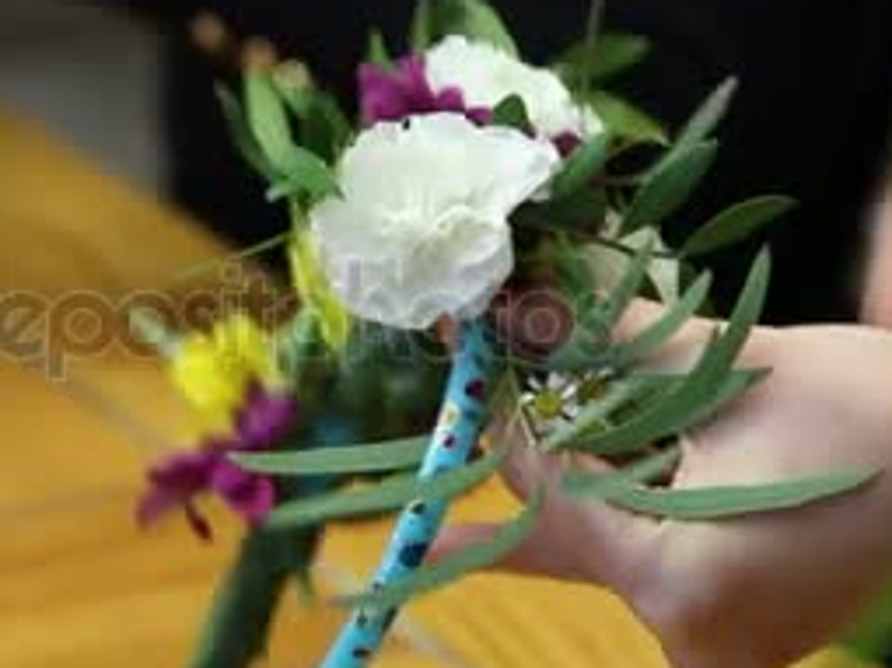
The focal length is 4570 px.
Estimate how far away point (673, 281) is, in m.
0.926
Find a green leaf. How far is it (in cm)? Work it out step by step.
Pixel: (715, 494)
Edge pixels: (575, 498), (879, 473)
Apparent size = sqrt((879 - 575)^2 + (498 - 473)^2) = 305 px
Real size: about 6.0 cm
Depth = focal length * real size / apparent size = 4570 * 6.0 / 305 = 89.9 cm
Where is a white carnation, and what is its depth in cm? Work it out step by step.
Pixel: (428, 218)
Edge pixels: (337, 295), (522, 134)
Apparent size = sqrt((522 - 337)^2 + (295 - 134)^2) = 245 px
Real size: about 4.9 cm
Depth = focal length * real size / apparent size = 4570 * 4.9 / 245 = 91.4 cm
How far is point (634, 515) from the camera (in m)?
0.922
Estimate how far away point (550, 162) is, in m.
0.925
